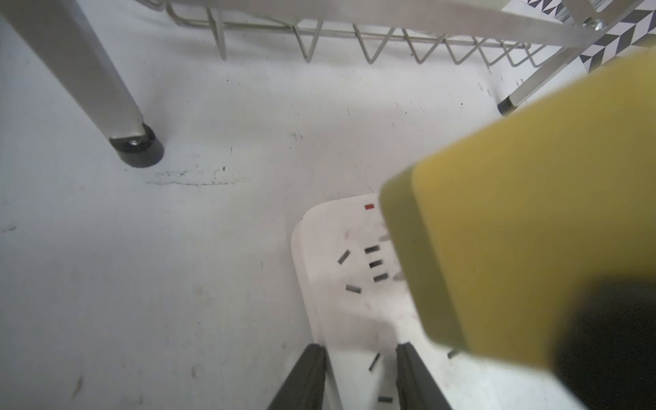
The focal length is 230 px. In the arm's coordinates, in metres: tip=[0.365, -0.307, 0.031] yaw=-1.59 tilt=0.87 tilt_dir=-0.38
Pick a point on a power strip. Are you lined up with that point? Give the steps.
Power strip: pixel (341, 284)
Spot straight below the gripper: (337, 340)
Offset right in the picture ≈ 0.001 m
Offset up in the picture ≈ 0.021 m
Picture right, in the arm's axes = (cos(yaw), sin(yaw)) = (cos(-1.59), sin(-1.59)) = (-0.019, -1.000)
Picture up, in the arm's axes = (-sin(yaw), cos(yaw)) = (1.000, -0.019)
Move = offset right * picture right + offset up * picture up = 0.001 * (-0.019, -1.000) + 0.021 * (1.000, -0.019) = (0.021, -0.001) m
Target = tip + move = (0.365, -0.307) + (0.021, -0.001) = (0.386, -0.308) m
Length of the move = sqrt(0.021^2 + (-0.001)^2) = 0.021 m
Lined up (within 0.02 m)? 0.021 >= 0.02, so no
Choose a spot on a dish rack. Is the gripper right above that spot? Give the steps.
Dish rack: pixel (92, 77)
Spot straight below the gripper: (337, 340)
Offset right in the picture ≈ -0.086 m
Offset up in the picture ≈ 0.072 m
Picture right, in the arm's axes = (cos(yaw), sin(yaw)) = (cos(-1.59), sin(-1.59)) = (-0.019, -1.000)
Picture up, in the arm's axes = (-sin(yaw), cos(yaw)) = (1.000, -0.019)
Move = offset right * picture right + offset up * picture up = -0.086 * (-0.019, -1.000) + 0.072 * (1.000, -0.019) = (0.074, 0.085) m
Target = tip + move = (0.365, -0.307) + (0.074, 0.085) = (0.439, -0.222) m
Length of the move = sqrt(0.074^2 + 0.085^2) = 0.113 m
Lined up (within 0.02 m)? 0.113 >= 0.02, so no
